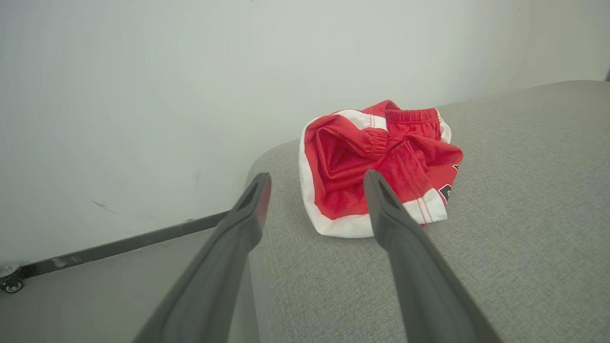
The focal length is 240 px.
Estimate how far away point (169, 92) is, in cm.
60.4
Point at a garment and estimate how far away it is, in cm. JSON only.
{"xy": [388, 139], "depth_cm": 26.5}
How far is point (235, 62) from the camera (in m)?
0.613
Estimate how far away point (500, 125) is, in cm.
40.4
